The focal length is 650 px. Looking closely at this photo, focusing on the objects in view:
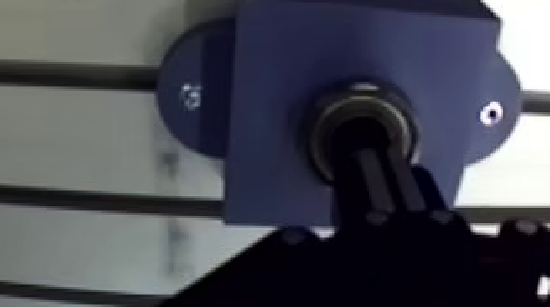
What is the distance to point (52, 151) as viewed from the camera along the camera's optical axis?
0.703 feet

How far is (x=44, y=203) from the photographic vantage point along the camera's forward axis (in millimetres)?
229

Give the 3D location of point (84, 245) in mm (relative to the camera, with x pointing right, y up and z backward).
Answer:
(-72, -36, -237)

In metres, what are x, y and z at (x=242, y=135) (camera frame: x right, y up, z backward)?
(-0.009, 0.005, -0.185)

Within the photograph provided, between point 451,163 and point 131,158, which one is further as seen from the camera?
point 131,158

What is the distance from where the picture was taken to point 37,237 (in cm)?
23.4

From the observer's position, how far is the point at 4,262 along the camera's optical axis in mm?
241

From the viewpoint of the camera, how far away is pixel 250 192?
0.638 feet

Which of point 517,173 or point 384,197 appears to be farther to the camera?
point 517,173

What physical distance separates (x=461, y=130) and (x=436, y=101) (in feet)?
0.044

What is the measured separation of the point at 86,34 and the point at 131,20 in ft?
0.050

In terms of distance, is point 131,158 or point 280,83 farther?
point 131,158

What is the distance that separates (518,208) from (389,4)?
117 millimetres

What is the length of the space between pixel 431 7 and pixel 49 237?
161mm

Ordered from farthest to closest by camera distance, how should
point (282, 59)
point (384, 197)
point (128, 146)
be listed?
point (128, 146) → point (282, 59) → point (384, 197)

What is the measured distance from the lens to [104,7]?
0.188 m

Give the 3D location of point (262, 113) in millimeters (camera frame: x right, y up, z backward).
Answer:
(-4, 11, -182)

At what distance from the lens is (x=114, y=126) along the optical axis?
0.210 m

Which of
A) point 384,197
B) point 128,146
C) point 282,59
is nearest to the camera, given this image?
point 384,197

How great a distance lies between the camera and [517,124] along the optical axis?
0.219 metres

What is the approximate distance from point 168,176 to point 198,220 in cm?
2.2

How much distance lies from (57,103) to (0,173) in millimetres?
39

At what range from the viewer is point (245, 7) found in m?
0.166
